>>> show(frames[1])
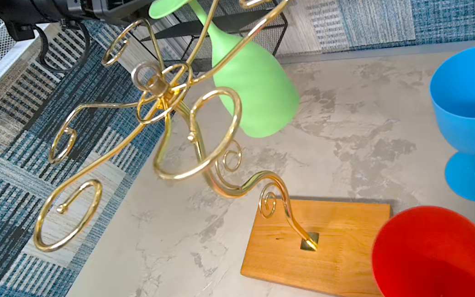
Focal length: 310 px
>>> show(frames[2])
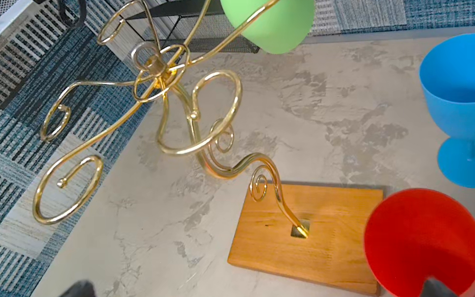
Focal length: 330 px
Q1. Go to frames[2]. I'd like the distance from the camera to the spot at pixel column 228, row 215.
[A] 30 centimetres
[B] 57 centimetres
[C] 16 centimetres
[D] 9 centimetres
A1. B

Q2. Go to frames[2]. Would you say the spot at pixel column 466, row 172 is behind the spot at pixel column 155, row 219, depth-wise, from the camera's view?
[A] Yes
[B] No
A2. B

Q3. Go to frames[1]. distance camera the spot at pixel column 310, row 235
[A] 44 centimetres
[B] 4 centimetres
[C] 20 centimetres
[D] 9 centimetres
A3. A

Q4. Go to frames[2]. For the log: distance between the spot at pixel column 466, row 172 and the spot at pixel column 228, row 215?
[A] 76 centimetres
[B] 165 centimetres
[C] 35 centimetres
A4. C

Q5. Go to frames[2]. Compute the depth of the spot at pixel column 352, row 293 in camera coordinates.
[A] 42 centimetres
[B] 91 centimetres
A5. A

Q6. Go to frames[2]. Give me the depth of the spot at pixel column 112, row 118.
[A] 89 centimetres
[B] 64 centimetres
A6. A

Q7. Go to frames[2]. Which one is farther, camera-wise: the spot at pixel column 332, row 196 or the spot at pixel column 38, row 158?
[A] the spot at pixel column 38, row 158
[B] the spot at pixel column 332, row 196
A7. A

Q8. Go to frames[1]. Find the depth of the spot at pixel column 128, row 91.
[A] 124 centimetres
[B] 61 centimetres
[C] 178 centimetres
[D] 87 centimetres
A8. D

